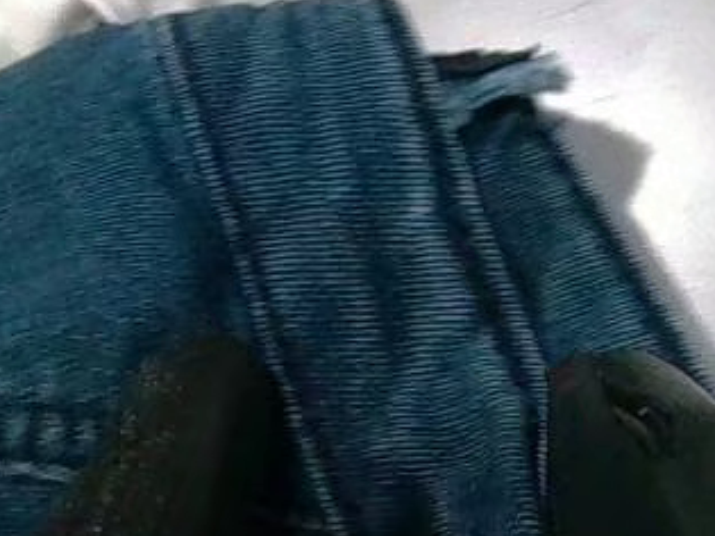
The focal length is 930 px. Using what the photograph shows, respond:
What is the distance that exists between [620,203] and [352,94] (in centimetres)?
3.9

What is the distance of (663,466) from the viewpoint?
0.08 m

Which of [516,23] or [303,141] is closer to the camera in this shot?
[303,141]

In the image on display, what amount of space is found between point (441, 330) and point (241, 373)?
0.083ft

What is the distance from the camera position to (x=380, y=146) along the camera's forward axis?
116mm

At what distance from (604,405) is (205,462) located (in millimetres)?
39

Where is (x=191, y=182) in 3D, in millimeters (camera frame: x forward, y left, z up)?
(114, 21, 10)

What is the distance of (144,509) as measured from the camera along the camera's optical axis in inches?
2.68

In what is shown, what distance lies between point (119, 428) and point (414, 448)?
0.112 ft

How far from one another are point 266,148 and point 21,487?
1.96 inches

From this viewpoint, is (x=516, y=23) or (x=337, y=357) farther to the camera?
(x=516, y=23)

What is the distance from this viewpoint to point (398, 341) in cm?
10.7

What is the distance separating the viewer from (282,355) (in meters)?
0.11

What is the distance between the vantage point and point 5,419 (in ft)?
0.33

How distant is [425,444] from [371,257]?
2.3cm

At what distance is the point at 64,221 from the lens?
11.4 cm

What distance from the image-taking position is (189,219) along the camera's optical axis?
0.11 metres

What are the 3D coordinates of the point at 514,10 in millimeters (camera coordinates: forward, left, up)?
(154, -26, 42)

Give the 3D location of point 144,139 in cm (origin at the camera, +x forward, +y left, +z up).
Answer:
(11.7, 2.7, 1.6)

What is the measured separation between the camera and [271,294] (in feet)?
0.36

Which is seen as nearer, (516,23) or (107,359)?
(107,359)
